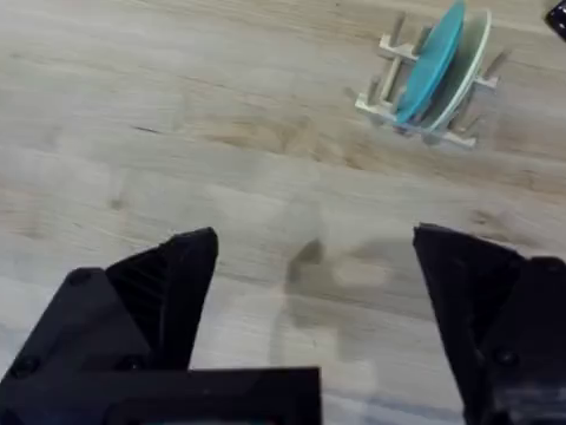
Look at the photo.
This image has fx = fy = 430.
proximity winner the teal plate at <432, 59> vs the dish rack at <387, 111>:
the teal plate
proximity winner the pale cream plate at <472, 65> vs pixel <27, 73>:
the pale cream plate at <472, 65>
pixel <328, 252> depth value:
435mm
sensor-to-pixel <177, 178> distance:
462mm
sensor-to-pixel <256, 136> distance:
458mm
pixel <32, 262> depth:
467mm
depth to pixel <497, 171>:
426mm
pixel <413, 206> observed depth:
431mm
